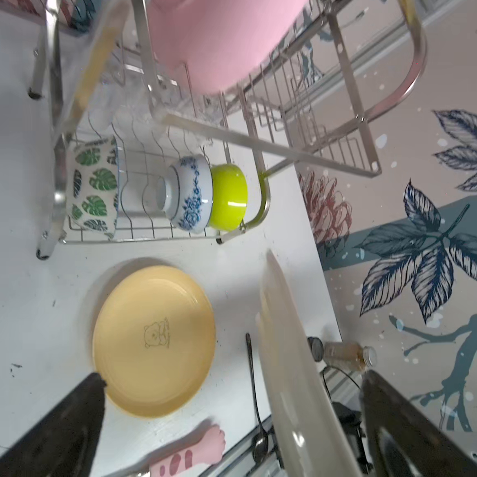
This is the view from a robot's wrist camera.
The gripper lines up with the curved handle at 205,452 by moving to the left.
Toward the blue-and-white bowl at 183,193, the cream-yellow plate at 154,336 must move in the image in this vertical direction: up.
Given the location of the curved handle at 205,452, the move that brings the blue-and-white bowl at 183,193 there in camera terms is 1 inch right, 14 inches down and 1 inch forward.
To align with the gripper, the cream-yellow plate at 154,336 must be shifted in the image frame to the right.
